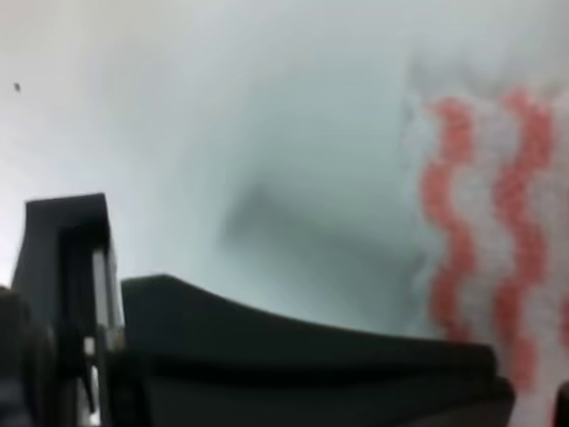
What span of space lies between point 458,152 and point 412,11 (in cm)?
3.7

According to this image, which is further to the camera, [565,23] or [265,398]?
[565,23]

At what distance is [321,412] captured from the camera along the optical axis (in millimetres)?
119

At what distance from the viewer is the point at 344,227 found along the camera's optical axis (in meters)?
0.19

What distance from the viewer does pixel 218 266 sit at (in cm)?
21.0

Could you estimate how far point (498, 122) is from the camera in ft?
0.50

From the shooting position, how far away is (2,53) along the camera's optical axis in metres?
0.25

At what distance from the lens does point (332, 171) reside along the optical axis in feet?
0.62

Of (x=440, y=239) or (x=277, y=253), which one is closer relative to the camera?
(x=440, y=239)

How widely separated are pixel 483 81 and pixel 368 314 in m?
0.06

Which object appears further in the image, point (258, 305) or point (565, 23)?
point (258, 305)

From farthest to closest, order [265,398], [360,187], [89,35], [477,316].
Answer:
1. [89,35]
2. [360,187]
3. [477,316]
4. [265,398]

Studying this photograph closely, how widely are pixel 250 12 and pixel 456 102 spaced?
0.195 ft

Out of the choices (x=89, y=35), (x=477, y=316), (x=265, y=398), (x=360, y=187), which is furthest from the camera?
(x=89, y=35)

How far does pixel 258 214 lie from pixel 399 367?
0.265 feet

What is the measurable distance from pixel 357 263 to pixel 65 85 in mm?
104

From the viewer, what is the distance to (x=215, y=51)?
0.20 metres

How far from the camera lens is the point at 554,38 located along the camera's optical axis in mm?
159

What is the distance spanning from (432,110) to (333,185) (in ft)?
0.10

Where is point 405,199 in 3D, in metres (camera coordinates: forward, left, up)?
(0.175, -0.026, 0.003)

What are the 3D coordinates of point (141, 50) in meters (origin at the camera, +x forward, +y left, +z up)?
(0.219, 0.037, 0.042)

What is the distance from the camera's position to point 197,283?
21.4 centimetres

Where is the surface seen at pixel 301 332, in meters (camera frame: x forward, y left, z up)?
(0.130, -0.003, -0.019)
